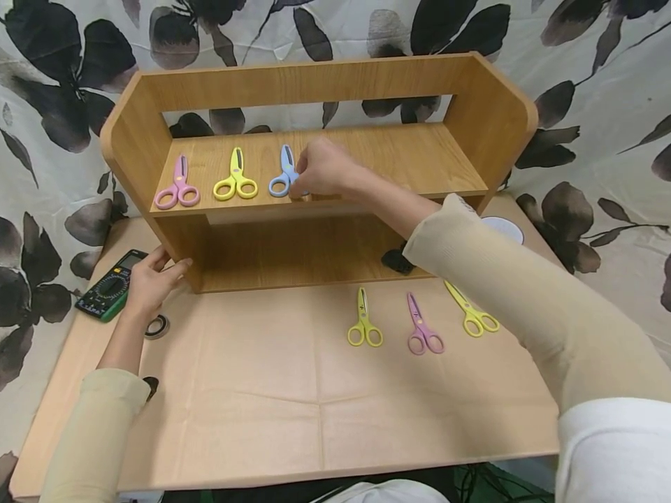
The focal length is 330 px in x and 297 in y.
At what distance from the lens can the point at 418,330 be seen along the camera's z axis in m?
0.615

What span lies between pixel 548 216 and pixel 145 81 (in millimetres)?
825

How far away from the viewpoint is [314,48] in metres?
0.503

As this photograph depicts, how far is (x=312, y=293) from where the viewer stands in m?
0.650

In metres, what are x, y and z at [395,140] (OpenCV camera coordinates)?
(0.098, -0.206, 0.559)

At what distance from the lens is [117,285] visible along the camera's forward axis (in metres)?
0.613

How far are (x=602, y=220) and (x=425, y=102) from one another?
0.405 meters

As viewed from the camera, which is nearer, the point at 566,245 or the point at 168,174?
the point at 168,174

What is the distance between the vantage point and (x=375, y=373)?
551 mm

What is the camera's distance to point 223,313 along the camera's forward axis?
619 millimetres

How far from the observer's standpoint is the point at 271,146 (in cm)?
53.8

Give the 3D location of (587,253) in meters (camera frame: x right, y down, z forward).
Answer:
(0.489, 0.004, 0.695)

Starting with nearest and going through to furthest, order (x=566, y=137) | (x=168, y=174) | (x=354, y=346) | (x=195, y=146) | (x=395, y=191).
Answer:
(x=395, y=191) < (x=168, y=174) < (x=195, y=146) < (x=354, y=346) < (x=566, y=137)

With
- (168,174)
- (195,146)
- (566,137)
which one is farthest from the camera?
(566,137)

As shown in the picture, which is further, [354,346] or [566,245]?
[566,245]

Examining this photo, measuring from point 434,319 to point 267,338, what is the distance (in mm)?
311

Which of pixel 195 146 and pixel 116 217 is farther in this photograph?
pixel 116 217

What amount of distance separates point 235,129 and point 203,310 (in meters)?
0.390

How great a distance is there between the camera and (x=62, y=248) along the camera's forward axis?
0.595m

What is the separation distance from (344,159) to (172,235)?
0.335m

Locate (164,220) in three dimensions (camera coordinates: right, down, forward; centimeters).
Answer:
(-27.0, -5.4, 49.1)

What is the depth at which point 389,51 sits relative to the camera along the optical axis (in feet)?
1.675

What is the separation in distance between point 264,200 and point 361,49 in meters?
0.300
